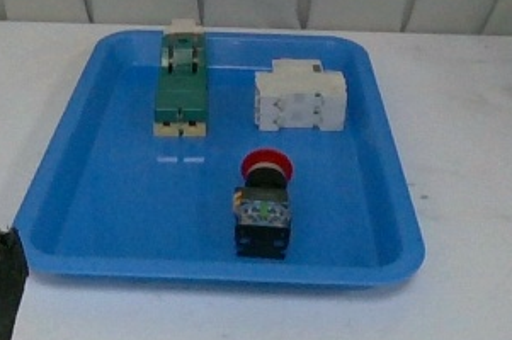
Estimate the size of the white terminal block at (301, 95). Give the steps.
Physical span ~ 7.6 cm
Opposite edges: (255, 95), (346, 95)
Span in the image = 346 - 255 = 91 px
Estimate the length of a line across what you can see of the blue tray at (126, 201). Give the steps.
Physical span ~ 25.8 cm
Opposite edges: (47, 151), (399, 163)
Span in the image = sqrt((399 - 47)**2 + (163 - 151)**2) = 352 px
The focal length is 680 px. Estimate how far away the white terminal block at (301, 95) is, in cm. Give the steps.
Distance = focal length * physical span / span in the image = 680 * 7.6 / 91 = 56.8 cm
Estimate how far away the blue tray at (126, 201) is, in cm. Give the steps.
Distance = focal length * physical span / span in the image = 680 * 25.8 / 352 = 49.8 cm
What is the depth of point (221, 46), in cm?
67.8
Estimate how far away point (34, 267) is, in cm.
41.0
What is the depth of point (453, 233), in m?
0.482
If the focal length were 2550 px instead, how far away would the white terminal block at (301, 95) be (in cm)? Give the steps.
Distance = focal length * physical span / span in the image = 2550 * 7.6 / 91 = 213.0 cm
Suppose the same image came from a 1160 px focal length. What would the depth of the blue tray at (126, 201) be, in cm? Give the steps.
Distance = focal length * physical span / span in the image = 1160 * 25.8 / 352 = 85.0 cm
